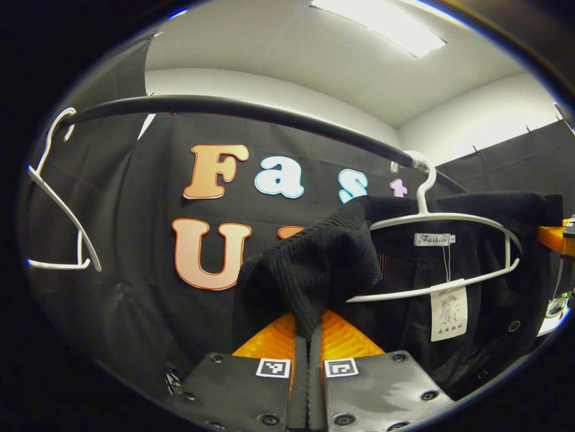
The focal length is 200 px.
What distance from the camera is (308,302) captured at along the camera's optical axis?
4.20 inches

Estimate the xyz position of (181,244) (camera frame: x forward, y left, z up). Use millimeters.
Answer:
(638, 401, -118)

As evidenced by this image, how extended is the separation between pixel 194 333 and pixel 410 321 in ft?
2.572

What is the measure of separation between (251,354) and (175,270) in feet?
2.286

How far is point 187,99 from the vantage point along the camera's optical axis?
12.6 centimetres

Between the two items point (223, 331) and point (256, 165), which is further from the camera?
point (256, 165)

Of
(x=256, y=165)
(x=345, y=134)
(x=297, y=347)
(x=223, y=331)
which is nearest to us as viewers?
(x=297, y=347)

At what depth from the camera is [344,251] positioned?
115 mm

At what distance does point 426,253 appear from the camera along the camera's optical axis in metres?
0.162

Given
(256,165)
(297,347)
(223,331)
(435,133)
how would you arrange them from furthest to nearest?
(435,133) → (256,165) → (223,331) → (297,347)

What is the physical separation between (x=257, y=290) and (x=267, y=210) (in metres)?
0.652

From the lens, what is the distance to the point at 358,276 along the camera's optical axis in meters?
0.118

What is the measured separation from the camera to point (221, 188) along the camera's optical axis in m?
0.750

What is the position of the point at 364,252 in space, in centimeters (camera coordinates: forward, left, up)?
(11.4, -4.9, -2.7)

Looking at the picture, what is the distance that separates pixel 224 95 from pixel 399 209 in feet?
5.343

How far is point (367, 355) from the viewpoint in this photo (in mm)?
64

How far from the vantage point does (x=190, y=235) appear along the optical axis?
65.2 centimetres

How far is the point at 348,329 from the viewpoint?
0.091 m

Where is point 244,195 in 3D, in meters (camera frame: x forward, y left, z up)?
(0.768, 0.176, 0.093)

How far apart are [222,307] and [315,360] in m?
0.680

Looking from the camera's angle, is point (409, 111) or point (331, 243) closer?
point (331, 243)

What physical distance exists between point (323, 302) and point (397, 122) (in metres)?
2.624

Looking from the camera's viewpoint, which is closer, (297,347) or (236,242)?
(297,347)
